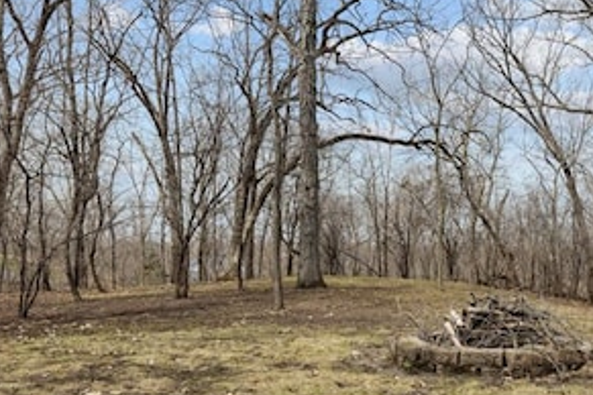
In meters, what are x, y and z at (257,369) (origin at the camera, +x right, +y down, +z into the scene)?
(-0.33, 1.59, 5.98)

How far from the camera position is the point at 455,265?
28.6m

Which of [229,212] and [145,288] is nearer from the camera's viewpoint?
[145,288]

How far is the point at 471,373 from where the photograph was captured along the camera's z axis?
5662 mm

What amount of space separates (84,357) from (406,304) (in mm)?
5612

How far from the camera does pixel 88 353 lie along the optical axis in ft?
22.3

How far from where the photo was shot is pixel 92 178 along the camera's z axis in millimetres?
16633

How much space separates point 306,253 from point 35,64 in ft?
18.6

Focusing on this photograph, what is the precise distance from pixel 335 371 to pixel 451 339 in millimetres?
1247

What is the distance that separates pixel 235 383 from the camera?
5.51 metres

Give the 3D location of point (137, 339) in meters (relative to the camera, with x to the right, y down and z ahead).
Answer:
(-1.77, 1.64, 7.70)

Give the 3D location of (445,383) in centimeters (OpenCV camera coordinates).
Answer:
(130, 164, 541)

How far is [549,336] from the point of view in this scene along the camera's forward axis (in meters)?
5.80

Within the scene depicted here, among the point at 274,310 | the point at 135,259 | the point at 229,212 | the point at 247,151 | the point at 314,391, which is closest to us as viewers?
the point at 314,391

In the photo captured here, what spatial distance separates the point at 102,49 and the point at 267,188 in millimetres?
5091

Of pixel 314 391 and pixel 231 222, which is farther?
pixel 231 222

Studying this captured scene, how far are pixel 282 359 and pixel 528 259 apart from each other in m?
25.0

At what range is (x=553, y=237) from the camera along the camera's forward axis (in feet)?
78.0

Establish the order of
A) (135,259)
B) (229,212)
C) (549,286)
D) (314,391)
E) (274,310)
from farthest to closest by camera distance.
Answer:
(135,259), (229,212), (549,286), (274,310), (314,391)

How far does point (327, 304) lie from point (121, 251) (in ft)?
124

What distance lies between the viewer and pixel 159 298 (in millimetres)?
13316

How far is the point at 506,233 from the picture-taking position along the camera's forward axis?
1192 inches

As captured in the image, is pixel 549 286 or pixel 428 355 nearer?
pixel 428 355
